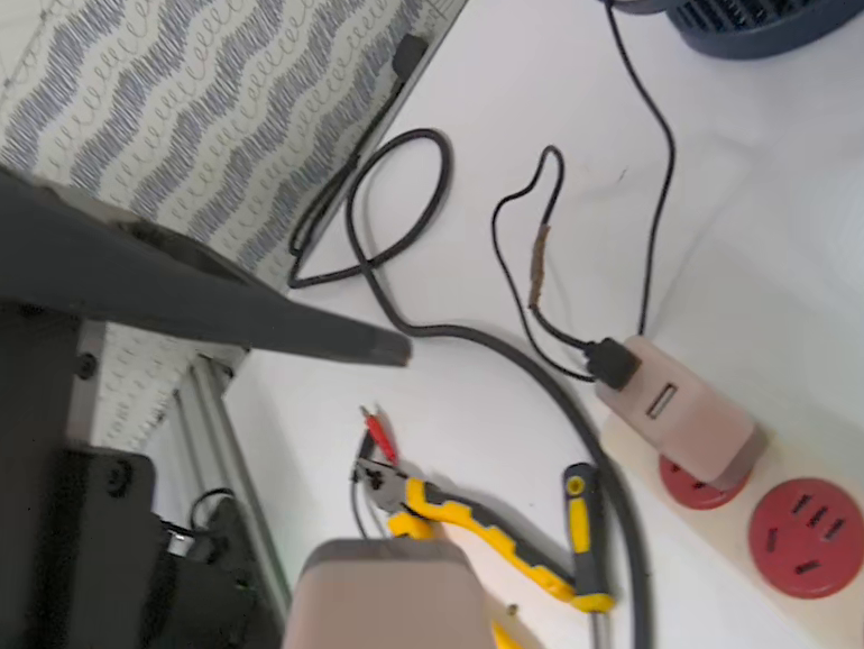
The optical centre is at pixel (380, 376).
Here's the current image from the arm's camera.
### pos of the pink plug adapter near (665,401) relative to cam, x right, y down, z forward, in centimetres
(9.4, 1.1, 25.1)

